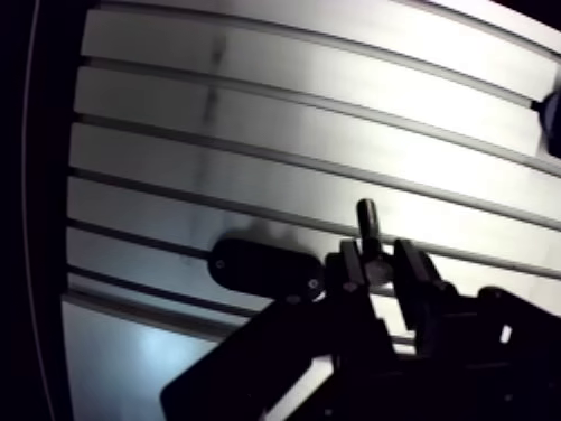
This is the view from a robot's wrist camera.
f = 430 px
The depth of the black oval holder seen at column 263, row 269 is 36 centimetres.
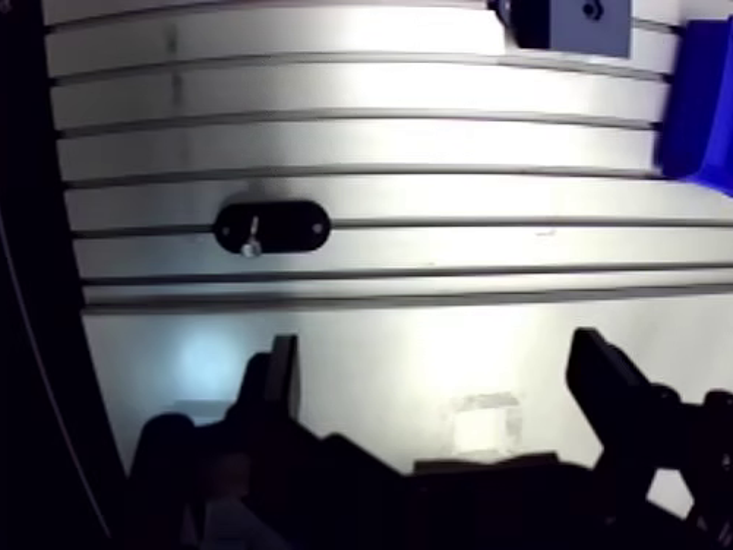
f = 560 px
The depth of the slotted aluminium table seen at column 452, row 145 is 49 centimetres.
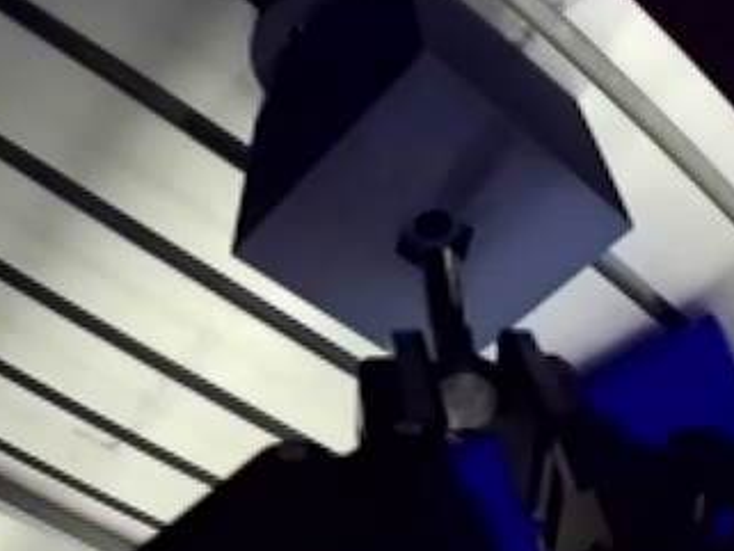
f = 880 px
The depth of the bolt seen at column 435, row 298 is 19 centimetres.
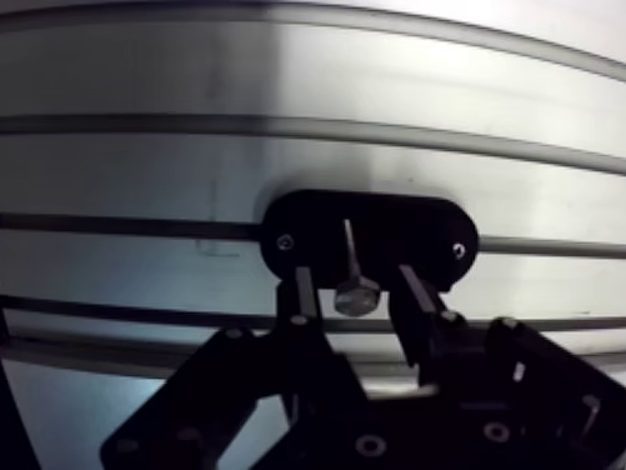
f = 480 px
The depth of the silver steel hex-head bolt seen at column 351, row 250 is 20 centimetres.
